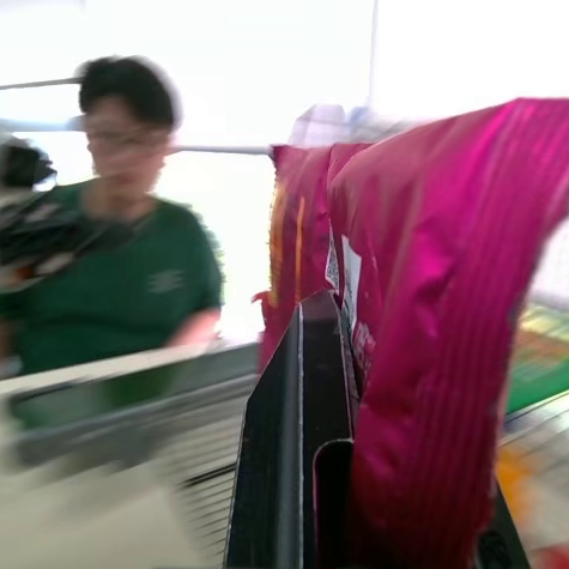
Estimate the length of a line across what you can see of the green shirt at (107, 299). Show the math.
Real size ≈ 44.3 cm
Edge pixels: (12, 349), (210, 247)
Apparent size = √((210 − 12)² + (349 − 247)²) = 223 px
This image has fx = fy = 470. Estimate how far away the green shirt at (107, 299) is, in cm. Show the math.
Distance from the camera = focal length × real size ÷ apparent size = 470 × 44.3 ÷ 223 = 93.4 cm
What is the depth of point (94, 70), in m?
0.821
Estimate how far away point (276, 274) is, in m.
0.149
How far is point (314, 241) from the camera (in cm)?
12.1
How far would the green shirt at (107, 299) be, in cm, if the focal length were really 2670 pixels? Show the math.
Distance from the camera = focal length × real size ÷ apparent size = 2670 × 44.3 ÷ 223 = 530.4 cm
